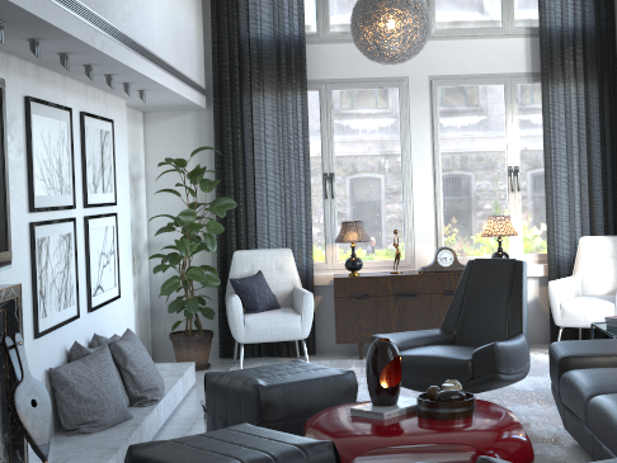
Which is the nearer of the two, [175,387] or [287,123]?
[175,387]

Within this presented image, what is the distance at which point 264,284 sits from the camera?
8118 mm

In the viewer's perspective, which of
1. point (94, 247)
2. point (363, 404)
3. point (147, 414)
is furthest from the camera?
point (94, 247)

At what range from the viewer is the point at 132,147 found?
8.20 meters

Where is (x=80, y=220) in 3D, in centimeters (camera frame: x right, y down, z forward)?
(-121, -6, 611)

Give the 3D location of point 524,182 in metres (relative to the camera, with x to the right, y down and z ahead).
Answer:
(1.67, -0.38, 8.56)

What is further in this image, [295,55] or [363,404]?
[295,55]

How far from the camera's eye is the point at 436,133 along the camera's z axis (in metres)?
8.54

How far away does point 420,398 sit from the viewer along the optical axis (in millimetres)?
4625

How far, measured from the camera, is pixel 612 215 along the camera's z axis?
8.45 m

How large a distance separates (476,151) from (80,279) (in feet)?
11.9

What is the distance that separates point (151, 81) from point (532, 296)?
12.1 feet

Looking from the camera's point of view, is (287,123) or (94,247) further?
(287,123)

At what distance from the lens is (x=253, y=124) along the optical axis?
8.47 m

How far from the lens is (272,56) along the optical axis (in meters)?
8.41

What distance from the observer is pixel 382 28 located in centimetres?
680

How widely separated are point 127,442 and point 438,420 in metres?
1.51

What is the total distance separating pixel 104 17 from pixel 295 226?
12.2 feet

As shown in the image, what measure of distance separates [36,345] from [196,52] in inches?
134

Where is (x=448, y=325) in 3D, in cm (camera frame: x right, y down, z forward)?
(80, 54, 642)

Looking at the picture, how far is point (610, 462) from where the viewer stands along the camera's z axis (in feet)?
11.5

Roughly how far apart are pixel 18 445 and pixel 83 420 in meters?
0.73

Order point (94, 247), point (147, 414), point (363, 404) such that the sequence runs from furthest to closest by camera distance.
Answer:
1. point (94, 247)
2. point (147, 414)
3. point (363, 404)
